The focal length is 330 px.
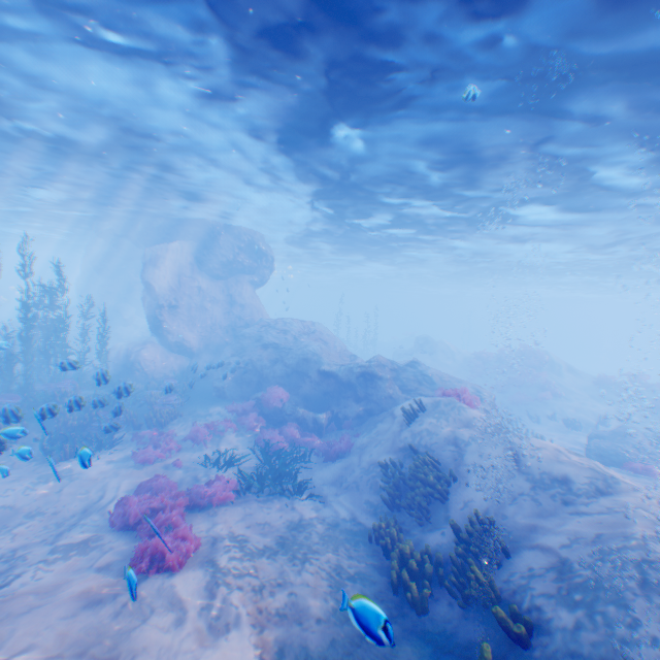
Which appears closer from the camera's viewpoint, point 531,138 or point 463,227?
point 531,138

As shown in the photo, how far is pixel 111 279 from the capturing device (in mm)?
34969

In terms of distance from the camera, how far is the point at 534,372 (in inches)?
1124

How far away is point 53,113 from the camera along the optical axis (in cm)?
1202

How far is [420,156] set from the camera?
13.0 m

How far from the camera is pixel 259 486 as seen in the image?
11.0 meters

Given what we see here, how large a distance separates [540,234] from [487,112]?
15.9 meters

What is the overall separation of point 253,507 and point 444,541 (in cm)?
573

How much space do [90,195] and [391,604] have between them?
88.4ft

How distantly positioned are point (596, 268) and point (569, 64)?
107 feet

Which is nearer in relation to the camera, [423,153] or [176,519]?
[176,519]

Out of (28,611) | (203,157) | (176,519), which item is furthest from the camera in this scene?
(203,157)

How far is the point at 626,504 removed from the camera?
6488 mm

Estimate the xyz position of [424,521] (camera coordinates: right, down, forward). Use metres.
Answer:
(2.62, 5.31, 9.16)

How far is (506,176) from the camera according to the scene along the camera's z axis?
1420cm

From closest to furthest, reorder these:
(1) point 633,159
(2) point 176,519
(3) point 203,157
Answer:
(2) point 176,519 → (1) point 633,159 → (3) point 203,157

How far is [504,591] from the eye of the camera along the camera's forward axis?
5.83 m

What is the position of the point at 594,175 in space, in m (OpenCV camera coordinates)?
(10.80, -6.30, 13.48)

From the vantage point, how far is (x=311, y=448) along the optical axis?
46.3 ft

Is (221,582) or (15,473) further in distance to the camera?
(15,473)

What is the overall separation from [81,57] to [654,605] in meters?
16.3

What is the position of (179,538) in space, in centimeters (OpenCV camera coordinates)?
(-327, 455, 720)

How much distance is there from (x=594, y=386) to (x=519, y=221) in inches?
687
